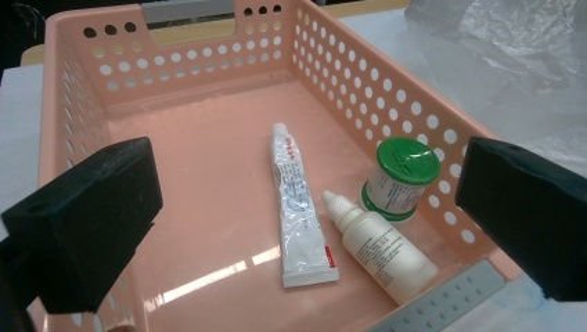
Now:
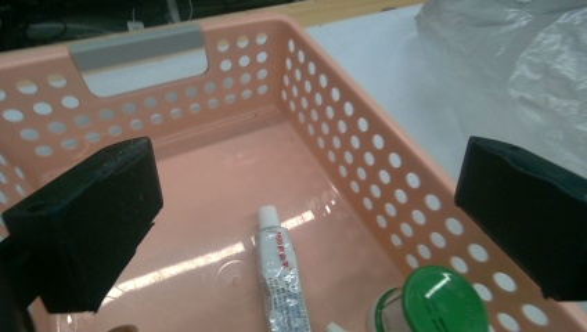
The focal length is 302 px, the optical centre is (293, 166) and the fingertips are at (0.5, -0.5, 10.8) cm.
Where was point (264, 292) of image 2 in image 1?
[275, 176]
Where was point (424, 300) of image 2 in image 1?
[393, 155]
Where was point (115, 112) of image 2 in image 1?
[166, 60]
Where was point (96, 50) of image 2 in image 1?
[159, 6]
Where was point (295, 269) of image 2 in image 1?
[300, 160]
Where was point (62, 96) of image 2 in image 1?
[132, 40]
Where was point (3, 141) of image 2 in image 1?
[88, 72]
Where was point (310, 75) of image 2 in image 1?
[314, 32]
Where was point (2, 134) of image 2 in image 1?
[88, 67]
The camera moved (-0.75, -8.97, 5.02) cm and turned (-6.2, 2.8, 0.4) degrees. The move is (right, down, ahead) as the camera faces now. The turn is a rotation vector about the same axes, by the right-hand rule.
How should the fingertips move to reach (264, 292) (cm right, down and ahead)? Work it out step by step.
In image 1: (275, 176)
Lens distortion: small
With the camera's turn undone = (275, 176) rotated by (6.2, -2.8, -0.4) degrees = (260, 143)
Parallax in y = 143 - 292 = -149 px
Pixels from centre = 143 - 166 = -23 px
Depth = (focal length * move down - pixels from centre * move ahead) / parallax = (302 * (-8.97) - (-23) * 5.02) / (-149) = (-2708.94 - (-115.46)) / (-149) = -2593.48 / (-149) = 17.4 cm
Right of the camera = (x - centre x) * depth / focal length = (264 - 293) * 17.4 / 302 = -1.7 cm
Down from the camera = (y - centre y) * depth / focal length = (292 - 166) * 17.4 / 302 = 7.3 cm
Offset = (right, down, depth) - fingertips = (-1.7, 7.3, 17.4) - (0.5, -0.5, 10.8) = (-2.2, 7.8, 6.6) cm
Between the fingers? no
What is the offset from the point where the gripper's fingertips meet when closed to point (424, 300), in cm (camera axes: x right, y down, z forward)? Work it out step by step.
In image 1: (393, 155)
Lens distortion: small
With the camera's turn undone = (393, 155) rotated by (6.2, -2.8, -0.4) degrees = (378, 122)
Parallax in y = 122 - 300 = -178 px
Pixels from centre = 122 - 166 = -44 px
Depth = (focal length * move down - pixels from centre * move ahead) / parallax = (302 * (-8.97) - (-44) * 5.02) / (-178) = (-2708.94 - (-220.88)) / (-178) = -2488.06 / (-178) = 14.0 cm
Right of the camera = (x - centre x) * depth / focal length = (424 - 293) * 14.0 / 302 = 6.1 cm
Down from the camera = (y - centre y) * depth / focal length = (300 - 166) * 14.0 / 302 = 6.2 cm
Offset = (right, down, depth) - fingertips = (6.1, 6.2, 14.0) - (0.5, -0.5, 10.8) = (5.6, 6.7, 3.2) cm
Between the fingers? no
